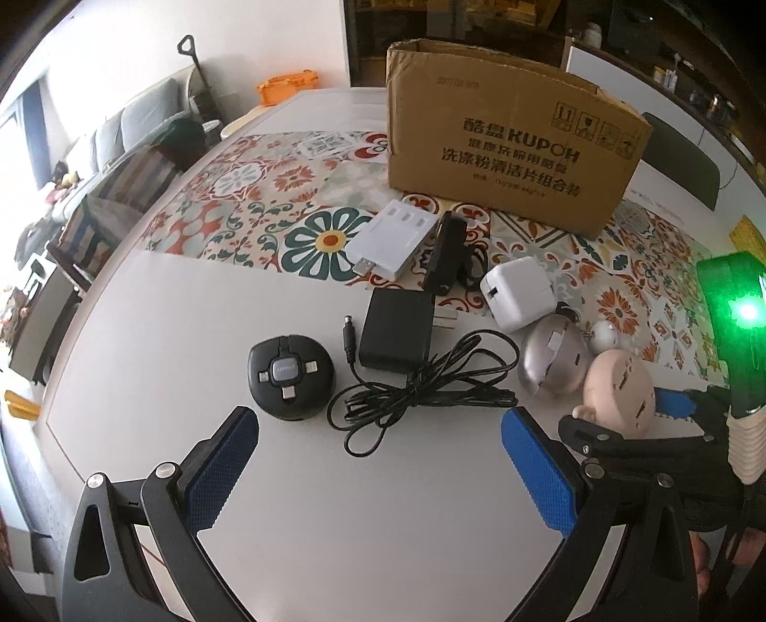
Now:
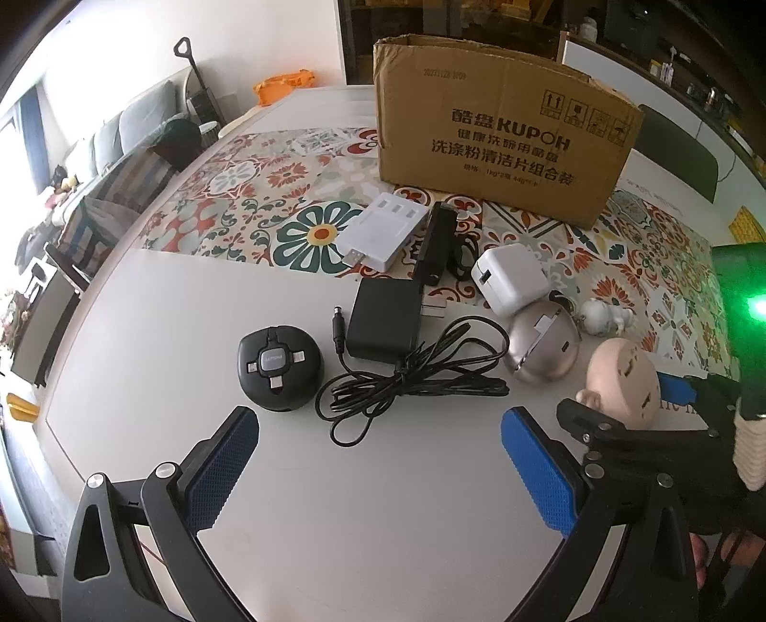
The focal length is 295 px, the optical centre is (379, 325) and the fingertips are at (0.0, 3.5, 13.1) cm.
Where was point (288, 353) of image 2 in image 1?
[300, 363]
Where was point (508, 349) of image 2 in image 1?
[520, 362]
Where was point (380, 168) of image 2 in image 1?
[389, 175]
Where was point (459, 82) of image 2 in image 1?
[472, 91]
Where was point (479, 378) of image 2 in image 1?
[490, 390]
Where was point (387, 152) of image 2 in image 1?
[396, 160]
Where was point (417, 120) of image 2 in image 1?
[429, 129]
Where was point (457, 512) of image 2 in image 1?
[466, 520]
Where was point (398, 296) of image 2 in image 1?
[410, 307]
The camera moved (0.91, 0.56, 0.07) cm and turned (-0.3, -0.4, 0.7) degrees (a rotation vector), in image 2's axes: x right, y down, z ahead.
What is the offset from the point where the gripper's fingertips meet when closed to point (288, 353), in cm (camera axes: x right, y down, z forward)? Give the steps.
In image 1: (300, 363)
Lens distortion: too large to triangulate
Depth ≈ 16.6 cm
Right of the camera ≈ -5.3 cm
Down from the camera ≈ 1.6 cm
Offset = (right, down, depth) − fingertips = (-5.3, 1.6, 16.6) − (0.0, 3.5, 13.1) = (-5.3, -1.9, 3.5) cm
If I closed now, would that point be between the fingertips? no
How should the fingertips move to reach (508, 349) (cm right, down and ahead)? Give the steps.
In image 1: (520, 362)
Lens distortion: too large to triangulate
Depth ≈ 16.5 cm
Right of the camera ≈ 7.7 cm
Down from the camera ≈ 1.4 cm
Offset = (right, down, depth) − fingertips = (7.7, 1.4, 16.5) − (0.0, 3.5, 13.1) = (7.7, -2.1, 3.4) cm
If I closed now, would that point be between the fingertips? no
